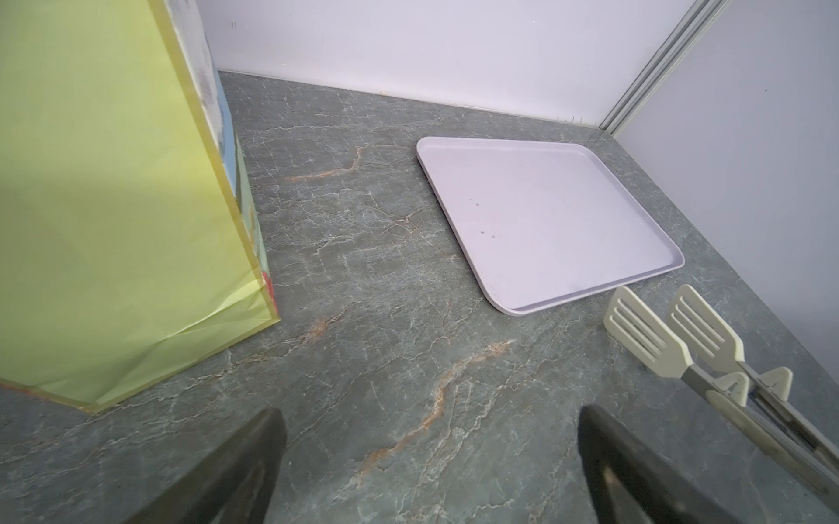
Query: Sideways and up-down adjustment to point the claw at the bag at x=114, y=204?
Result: 11.2 centimetres left and 5.6 centimetres up
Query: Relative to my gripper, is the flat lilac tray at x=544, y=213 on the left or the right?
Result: Right
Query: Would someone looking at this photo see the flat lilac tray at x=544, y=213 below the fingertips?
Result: No
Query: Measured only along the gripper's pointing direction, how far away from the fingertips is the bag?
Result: Roughly 4.4 centimetres
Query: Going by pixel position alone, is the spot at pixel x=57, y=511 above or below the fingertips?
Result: Below
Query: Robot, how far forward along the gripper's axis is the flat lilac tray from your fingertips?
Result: Roughly 34.5 centimetres
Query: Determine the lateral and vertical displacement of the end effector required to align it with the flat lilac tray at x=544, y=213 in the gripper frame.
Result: 17.8 centimetres right and 5.0 centimetres down
